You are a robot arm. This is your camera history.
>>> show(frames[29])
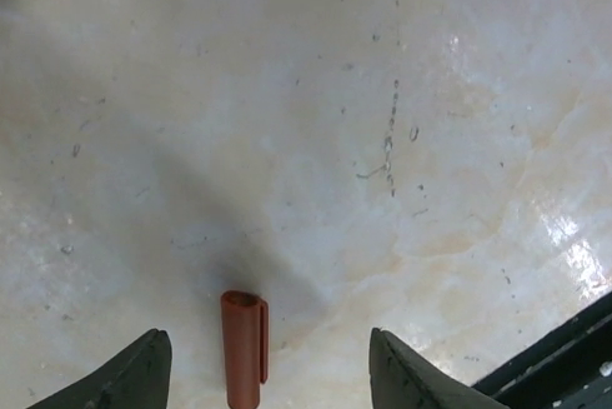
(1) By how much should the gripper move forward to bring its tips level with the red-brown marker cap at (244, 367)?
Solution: 0.6 cm.
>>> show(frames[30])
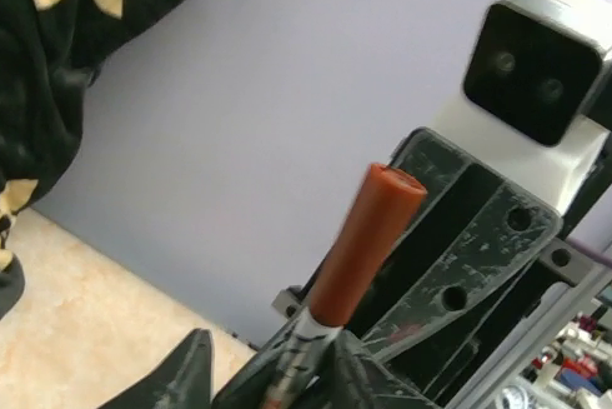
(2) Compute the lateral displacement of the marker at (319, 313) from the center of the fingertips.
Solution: Right 1.2 cm.
